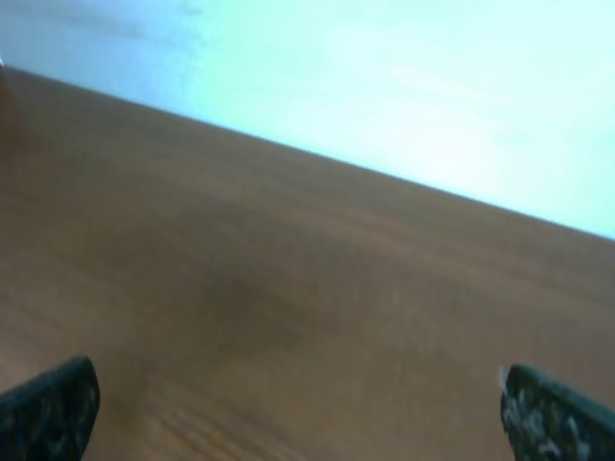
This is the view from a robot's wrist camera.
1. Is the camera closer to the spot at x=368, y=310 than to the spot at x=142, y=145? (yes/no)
Yes.
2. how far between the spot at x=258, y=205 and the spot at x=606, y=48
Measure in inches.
15.8 inches.
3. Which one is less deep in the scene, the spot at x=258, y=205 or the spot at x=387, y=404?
The spot at x=387, y=404.
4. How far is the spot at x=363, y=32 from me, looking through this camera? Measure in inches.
18.9 inches.
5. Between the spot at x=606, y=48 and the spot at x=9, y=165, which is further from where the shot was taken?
The spot at x=9, y=165.
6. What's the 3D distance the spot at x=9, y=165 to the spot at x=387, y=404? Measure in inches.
23.9 inches.
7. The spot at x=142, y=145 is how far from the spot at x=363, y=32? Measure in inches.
14.5 inches.
